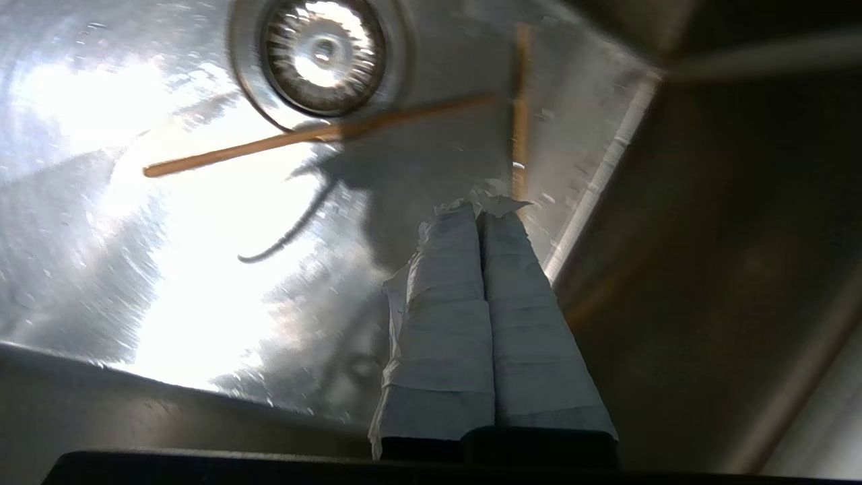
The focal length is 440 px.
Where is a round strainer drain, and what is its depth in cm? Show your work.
Position in the image: (324, 46)
Edges: (264, 57), (385, 57)
Apparent span = 385 − 264 = 121 px
Actual span ≈ 8.1 cm
Distance = focal length × actual span / apparent span = 440 × 8.1 / 121 = 29.5 cm
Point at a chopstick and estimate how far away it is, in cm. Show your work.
Position in the image: (348, 130)
Edges: (142, 170), (493, 100)
Apparent span = √((493 − 142)² + (170 − 100)²) = 358 px
Actual span ≈ 24.8 cm
Distance = focal length × actual span / apparent span = 440 × 24.8 / 358 = 30.5 cm
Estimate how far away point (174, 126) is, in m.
0.283
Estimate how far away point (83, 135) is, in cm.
27.2
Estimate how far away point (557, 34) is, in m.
0.323
